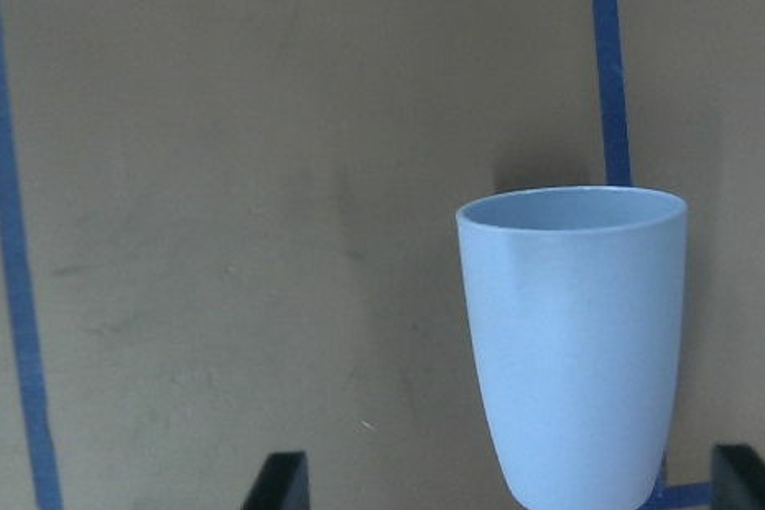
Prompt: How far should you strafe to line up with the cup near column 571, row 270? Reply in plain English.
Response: 2.5 cm to the right.

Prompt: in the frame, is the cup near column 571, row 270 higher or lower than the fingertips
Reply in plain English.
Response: The cup near column 571, row 270 is higher in the frame.

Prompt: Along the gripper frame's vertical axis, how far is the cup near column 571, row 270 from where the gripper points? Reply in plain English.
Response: Go 2.8 cm up.

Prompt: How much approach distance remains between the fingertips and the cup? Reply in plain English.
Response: Approximately 7.7 cm.

